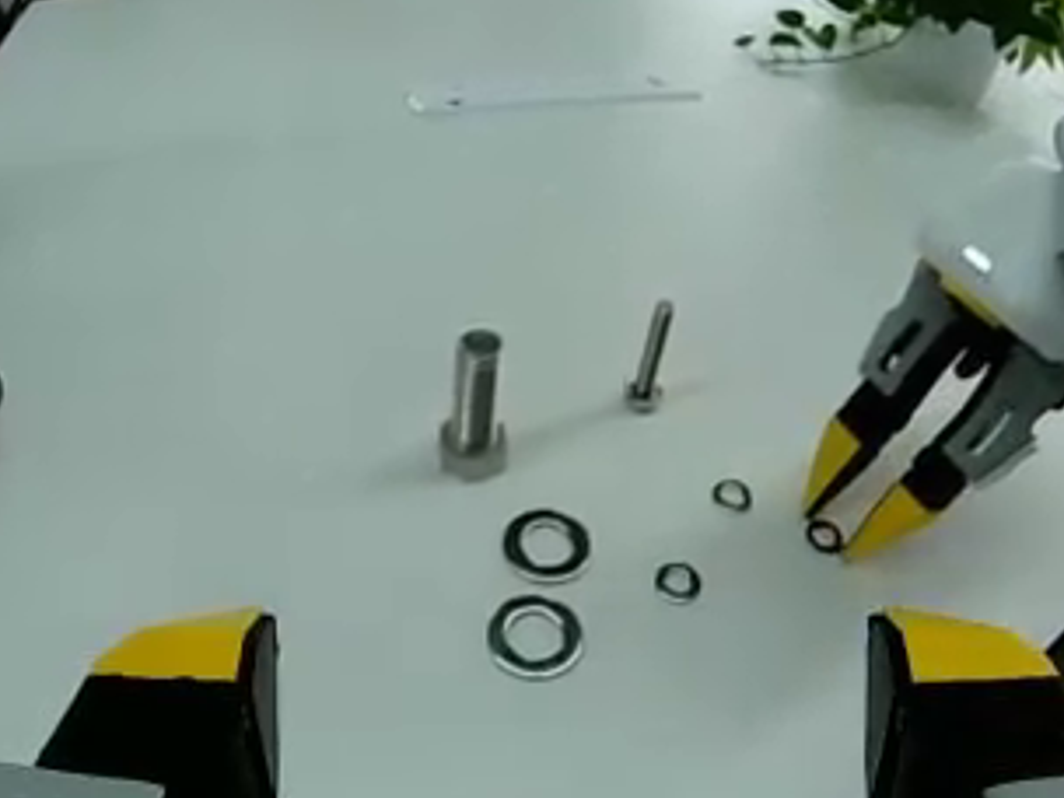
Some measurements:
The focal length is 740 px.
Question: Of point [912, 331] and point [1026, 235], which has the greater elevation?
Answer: point [1026, 235]

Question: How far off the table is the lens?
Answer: about 10.4 in

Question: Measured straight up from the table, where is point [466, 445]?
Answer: about 0.7 in

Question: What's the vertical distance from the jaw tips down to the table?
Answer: about 5.9 in

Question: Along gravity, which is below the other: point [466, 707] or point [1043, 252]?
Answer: point [466, 707]

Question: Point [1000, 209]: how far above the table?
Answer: about 7.1 in

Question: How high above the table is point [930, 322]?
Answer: about 4.1 in

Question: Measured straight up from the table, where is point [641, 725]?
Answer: about 0.0 in

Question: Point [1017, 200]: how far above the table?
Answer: about 7.3 in

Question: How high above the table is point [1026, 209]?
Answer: about 7.2 in

